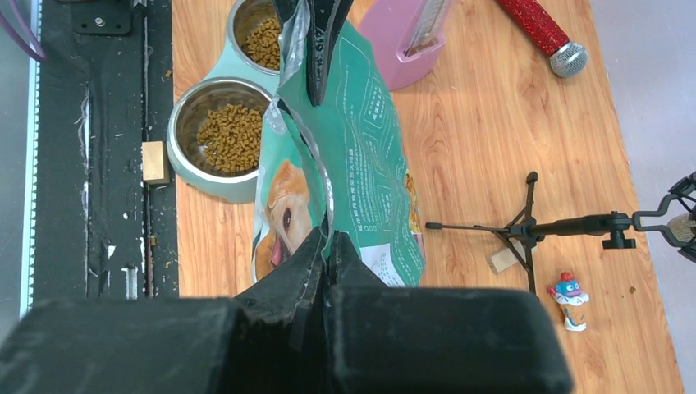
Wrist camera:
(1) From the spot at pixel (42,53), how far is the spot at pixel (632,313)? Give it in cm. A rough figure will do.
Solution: 90 centimeters.
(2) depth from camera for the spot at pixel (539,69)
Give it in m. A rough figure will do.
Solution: 0.58 meters.
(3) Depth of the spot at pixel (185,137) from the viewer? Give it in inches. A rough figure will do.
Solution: 17 inches.
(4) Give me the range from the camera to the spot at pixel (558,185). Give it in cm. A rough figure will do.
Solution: 55 centimeters.
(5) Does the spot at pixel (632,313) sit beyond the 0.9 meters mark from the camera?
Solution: No.
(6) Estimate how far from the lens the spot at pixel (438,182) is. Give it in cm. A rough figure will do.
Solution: 51 centimeters.
